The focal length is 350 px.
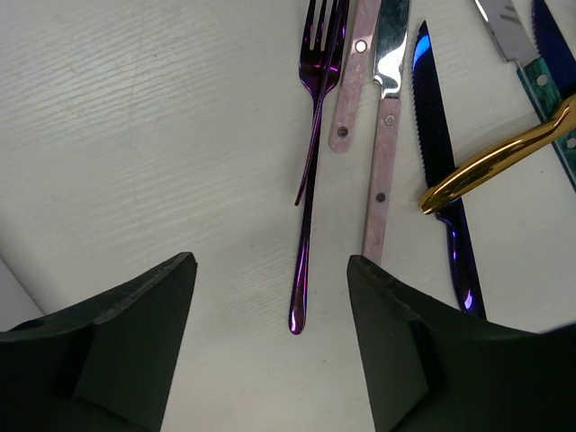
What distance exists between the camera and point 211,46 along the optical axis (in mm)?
186

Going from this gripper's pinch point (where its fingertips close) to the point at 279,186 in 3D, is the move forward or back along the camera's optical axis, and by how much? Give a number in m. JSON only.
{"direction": "forward", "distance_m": 0.061}

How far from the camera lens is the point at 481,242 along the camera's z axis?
0.235 metres

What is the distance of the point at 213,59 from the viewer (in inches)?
7.39

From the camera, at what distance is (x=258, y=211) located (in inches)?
8.39

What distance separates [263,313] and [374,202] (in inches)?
4.02

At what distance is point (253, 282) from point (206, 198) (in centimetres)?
6.1

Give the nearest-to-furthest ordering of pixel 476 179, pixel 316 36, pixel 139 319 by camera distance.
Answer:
pixel 139 319, pixel 316 36, pixel 476 179

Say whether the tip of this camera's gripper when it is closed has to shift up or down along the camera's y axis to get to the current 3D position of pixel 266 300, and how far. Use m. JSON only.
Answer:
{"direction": "down", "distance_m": 0.034}

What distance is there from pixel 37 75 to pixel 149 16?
0.066 metres

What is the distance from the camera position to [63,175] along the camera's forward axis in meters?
0.196

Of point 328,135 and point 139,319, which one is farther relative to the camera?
point 328,135

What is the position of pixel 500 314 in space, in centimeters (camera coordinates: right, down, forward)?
(15.8, 6.8, 25.3)

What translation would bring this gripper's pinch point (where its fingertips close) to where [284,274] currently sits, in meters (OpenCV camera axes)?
(0.006, 0.017, 0.077)

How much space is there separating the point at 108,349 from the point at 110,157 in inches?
5.80

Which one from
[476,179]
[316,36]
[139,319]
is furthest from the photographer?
[476,179]

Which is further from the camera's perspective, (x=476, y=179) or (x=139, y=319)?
(x=476, y=179)

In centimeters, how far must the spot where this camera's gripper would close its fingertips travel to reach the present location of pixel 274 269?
7.7

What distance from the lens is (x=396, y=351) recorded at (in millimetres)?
86

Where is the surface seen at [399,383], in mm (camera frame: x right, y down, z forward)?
(28, 39, 84)

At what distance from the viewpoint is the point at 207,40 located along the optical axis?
0.607 ft

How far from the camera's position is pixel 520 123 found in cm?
21.5

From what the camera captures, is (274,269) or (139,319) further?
(274,269)

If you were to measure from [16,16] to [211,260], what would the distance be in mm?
160

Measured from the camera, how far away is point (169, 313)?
0.117m

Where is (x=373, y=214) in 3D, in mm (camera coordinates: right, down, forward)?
(56, -4, 219)

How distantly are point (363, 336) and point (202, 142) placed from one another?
0.446 feet
